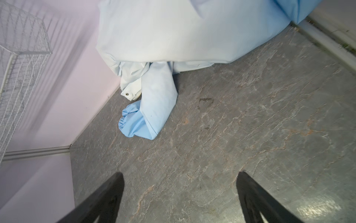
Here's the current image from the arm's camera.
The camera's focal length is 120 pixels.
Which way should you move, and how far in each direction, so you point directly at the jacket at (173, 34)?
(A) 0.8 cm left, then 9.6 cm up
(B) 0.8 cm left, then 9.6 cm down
(A)
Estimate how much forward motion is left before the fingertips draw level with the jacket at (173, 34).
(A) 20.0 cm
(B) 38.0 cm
(A)
